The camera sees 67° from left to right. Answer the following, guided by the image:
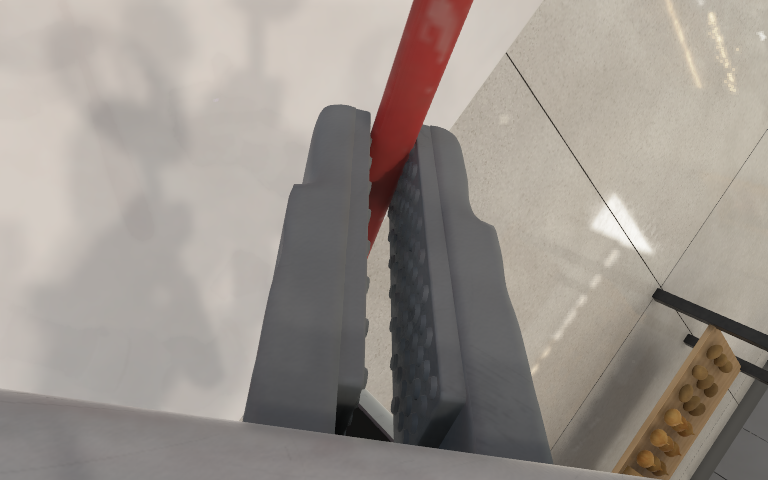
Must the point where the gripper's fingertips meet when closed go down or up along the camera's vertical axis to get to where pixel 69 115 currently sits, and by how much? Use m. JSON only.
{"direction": "up", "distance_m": 0.034}

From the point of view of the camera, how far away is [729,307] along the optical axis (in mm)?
3150

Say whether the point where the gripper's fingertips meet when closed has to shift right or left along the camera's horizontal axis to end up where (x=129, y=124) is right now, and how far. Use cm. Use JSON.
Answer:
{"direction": "left", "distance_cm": 13.7}

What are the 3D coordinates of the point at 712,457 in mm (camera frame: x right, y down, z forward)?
(2108, 1396, 3702)

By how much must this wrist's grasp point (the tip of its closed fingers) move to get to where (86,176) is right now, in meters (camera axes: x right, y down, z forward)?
(-0.159, -0.005, 0.166)

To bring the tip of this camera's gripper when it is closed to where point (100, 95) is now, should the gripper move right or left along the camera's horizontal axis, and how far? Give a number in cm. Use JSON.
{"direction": "left", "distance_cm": 14.7}

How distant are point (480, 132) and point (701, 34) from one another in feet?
3.630

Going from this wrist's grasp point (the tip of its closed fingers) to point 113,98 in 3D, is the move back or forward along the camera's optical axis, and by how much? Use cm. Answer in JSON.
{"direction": "forward", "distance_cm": 16.1}

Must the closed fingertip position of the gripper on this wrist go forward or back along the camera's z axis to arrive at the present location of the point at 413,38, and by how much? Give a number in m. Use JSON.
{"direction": "back", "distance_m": 0.046}

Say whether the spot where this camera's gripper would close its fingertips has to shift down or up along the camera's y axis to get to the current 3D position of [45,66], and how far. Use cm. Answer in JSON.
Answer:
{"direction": "up", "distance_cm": 5.6}

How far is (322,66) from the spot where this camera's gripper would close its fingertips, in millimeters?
238

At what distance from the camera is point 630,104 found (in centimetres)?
205.4

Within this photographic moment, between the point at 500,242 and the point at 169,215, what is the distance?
1.651 metres

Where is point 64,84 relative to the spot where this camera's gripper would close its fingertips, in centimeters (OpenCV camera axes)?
(-15.9, -4.9, 14.6)

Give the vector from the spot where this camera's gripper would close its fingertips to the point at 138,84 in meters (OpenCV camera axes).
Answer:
(-0.130, -0.054, 0.165)

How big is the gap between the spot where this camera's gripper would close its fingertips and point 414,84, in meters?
0.040

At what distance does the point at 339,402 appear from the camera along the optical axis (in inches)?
2.80

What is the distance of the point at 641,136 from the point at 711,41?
0.474 m

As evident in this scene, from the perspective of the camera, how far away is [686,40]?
211.3 centimetres

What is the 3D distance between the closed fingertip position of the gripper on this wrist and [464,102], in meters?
0.311
